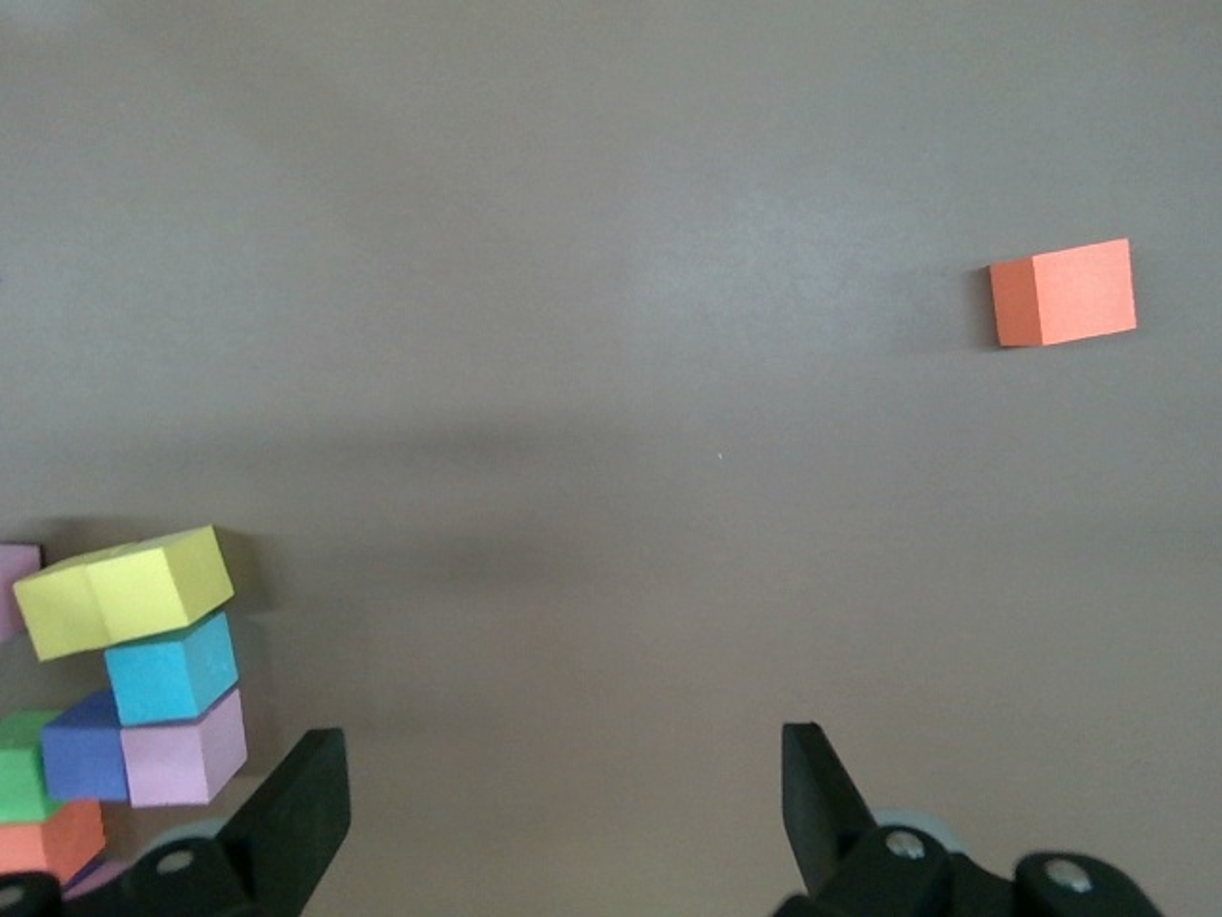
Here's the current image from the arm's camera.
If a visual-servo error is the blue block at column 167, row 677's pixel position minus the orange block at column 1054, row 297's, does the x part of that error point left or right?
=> Left
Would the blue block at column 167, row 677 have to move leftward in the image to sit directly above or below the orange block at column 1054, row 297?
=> No
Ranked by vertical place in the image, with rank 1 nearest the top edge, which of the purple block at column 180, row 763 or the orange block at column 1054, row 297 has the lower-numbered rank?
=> The orange block
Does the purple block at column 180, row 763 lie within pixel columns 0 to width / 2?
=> Yes
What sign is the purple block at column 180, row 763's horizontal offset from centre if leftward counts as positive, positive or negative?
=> Positive
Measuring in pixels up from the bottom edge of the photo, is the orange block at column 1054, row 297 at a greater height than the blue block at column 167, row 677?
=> Yes
